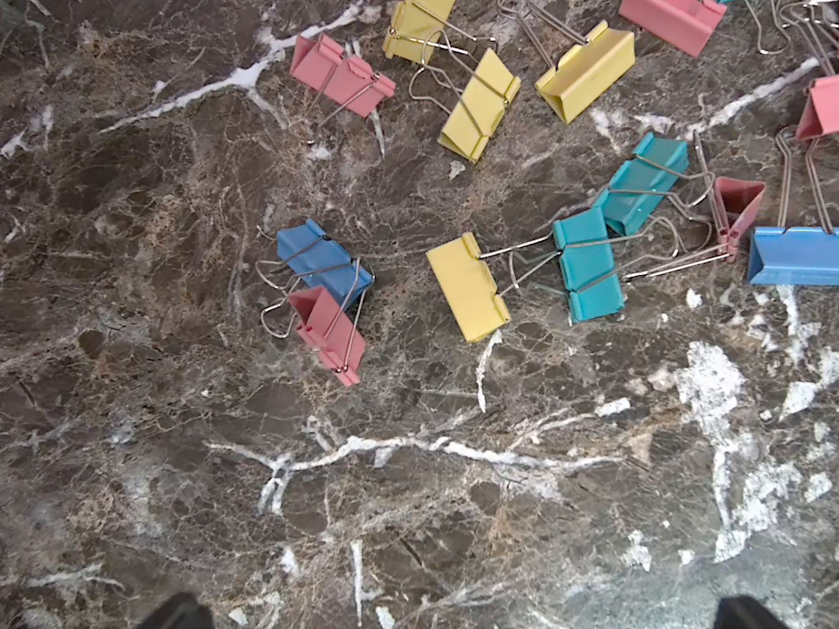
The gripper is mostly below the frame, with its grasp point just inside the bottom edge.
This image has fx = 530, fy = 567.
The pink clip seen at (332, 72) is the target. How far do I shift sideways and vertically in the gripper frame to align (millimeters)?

66 millimeters to the left, 72 millimeters up

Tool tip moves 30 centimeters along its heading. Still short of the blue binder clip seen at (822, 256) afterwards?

no

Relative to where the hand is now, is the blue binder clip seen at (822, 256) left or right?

right

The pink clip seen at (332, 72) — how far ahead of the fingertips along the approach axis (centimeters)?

~24.0 centimeters

